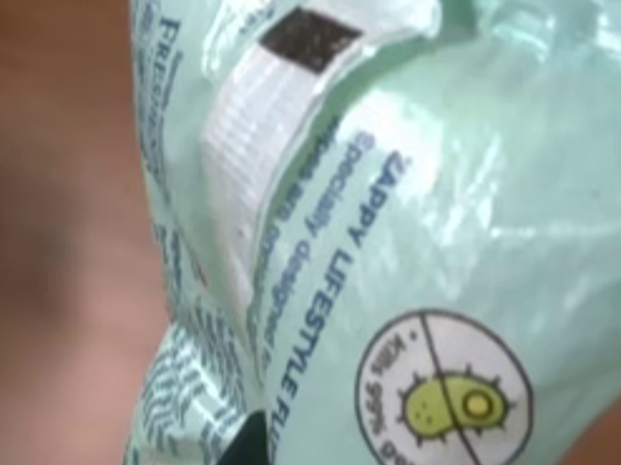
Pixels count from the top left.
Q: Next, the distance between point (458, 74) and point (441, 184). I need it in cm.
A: 1.2 cm
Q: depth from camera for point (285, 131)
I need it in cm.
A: 7.4 cm
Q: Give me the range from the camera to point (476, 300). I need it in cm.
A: 6.2 cm
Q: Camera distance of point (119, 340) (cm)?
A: 57.0 cm
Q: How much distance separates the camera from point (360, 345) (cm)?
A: 6.7 cm
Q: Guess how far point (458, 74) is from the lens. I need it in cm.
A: 7.1 cm
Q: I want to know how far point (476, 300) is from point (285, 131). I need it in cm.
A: 2.4 cm
